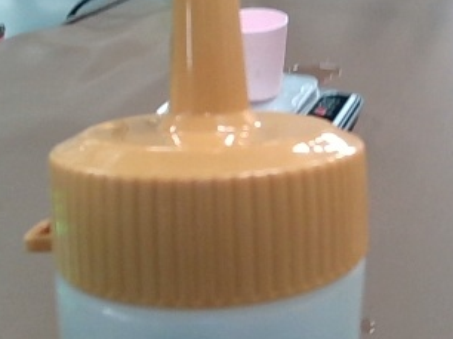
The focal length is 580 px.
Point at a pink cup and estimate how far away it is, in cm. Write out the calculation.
Location: (262, 24)
Edge pixels: (264, 8), (264, 99)
Size in pixels = 99 - 8 = 91 px
Actual size ≈ 10.1 cm
Distance = focal length · actual size / size in pixels = 580 · 10.1 / 91 = 64.4 cm
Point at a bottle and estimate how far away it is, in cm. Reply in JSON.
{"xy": [209, 234], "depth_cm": 7.4}
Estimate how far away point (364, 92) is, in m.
0.71
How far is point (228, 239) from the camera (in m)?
0.07
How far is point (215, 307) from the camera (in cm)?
7.6
